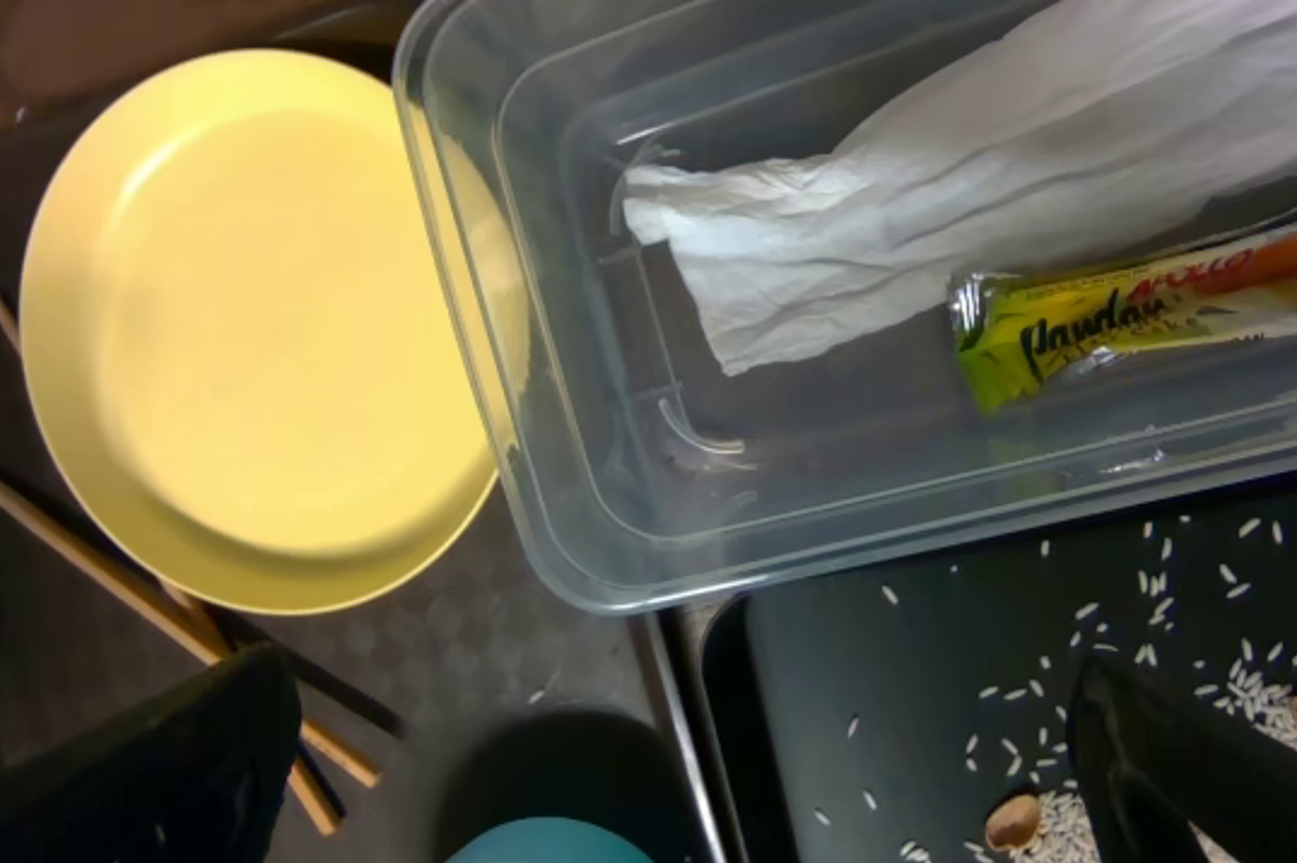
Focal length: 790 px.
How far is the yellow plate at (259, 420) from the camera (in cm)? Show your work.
Actual size ≈ 18.5 cm
Edges: (162, 72), (313, 611)
Size in pixels = sqrt((313 - 162)^2 + (611 - 72)^2) = 560 px
Depth = focal length * actual size / size in pixels = 790 * 18.5 / 560 = 26.1 cm
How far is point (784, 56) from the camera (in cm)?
24.0
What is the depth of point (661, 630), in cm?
26.5
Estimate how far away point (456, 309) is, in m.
0.16
